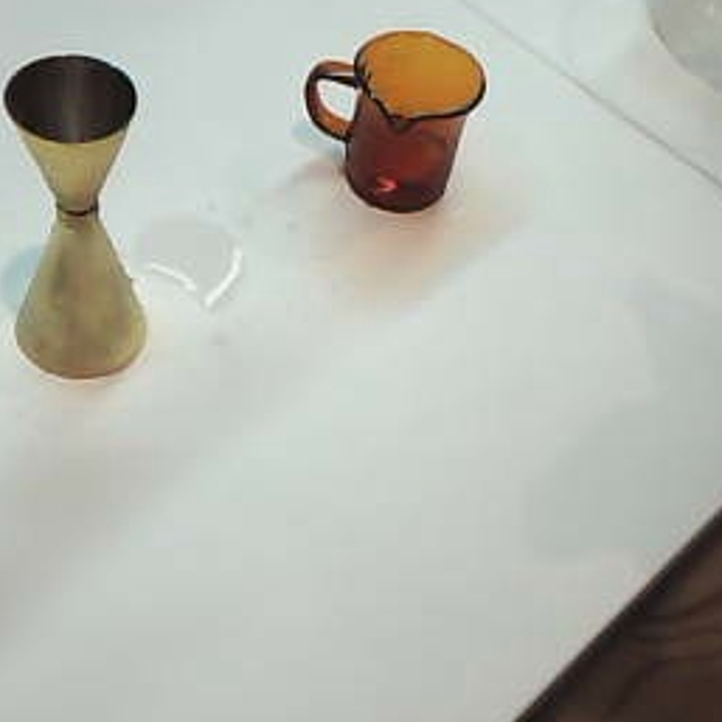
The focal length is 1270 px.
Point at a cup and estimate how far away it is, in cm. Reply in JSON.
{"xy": [417, 82], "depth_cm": 57.3}
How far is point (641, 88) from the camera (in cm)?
67.1
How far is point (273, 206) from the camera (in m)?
0.578
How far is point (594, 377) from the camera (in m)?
0.543
